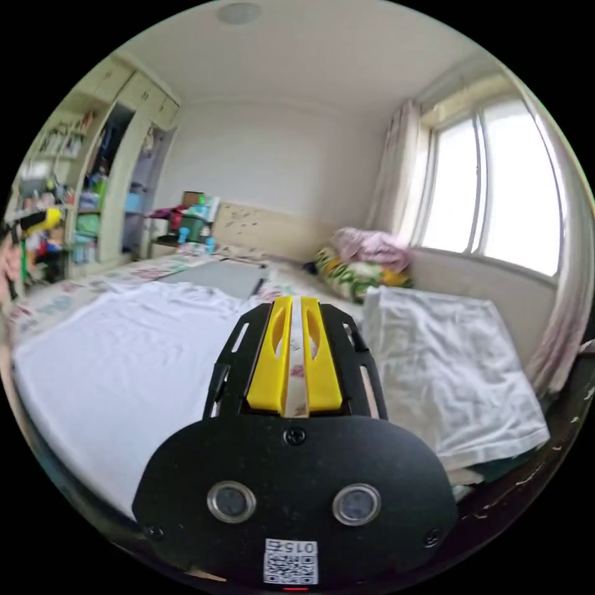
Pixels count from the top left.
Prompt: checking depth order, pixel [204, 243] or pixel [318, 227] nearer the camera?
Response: pixel [204, 243]

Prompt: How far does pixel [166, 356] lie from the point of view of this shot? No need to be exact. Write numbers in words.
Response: thirty-six centimetres

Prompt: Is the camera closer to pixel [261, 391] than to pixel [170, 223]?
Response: yep

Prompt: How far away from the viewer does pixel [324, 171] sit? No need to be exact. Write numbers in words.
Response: two hundred centimetres

